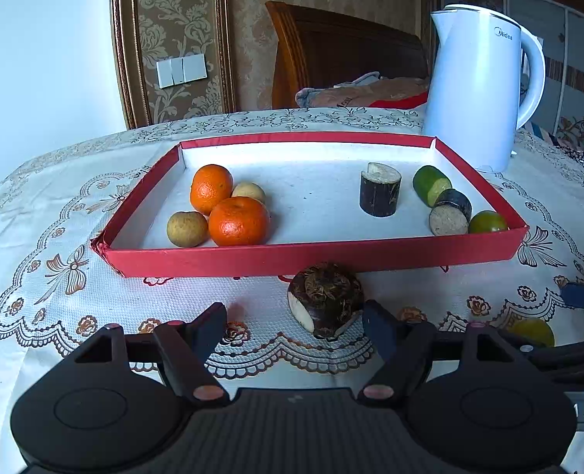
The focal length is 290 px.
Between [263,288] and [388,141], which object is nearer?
[263,288]

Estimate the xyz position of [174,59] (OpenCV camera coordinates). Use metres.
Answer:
(-0.369, -0.560, 0.734)

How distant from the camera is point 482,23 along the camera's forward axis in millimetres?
231

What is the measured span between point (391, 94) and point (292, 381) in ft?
4.463

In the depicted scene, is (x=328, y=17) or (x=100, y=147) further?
(x=328, y=17)

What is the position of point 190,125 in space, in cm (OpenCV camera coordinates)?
(-19.3, -21.2, 50.1)

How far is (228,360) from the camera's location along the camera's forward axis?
14.4cm

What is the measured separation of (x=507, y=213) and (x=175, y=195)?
316 millimetres

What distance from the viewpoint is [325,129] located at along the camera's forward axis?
43.9 cm

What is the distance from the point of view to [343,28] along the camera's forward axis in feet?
3.914

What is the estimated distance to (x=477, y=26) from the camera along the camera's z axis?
239 mm

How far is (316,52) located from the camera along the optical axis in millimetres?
1085

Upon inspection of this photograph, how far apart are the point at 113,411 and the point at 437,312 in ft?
0.574

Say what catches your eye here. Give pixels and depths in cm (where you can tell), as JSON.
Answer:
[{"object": "white electric kettle", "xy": [479, 85], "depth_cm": 28.2}, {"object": "red tray", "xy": [313, 255], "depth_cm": 17.4}, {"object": "wooden chair", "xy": [336, 50], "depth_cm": 118.0}, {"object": "dark water chestnut", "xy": [324, 300]}]

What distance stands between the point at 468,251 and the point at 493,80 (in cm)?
27.2

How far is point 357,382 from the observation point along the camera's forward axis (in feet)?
0.431

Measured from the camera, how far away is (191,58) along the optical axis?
77.2cm
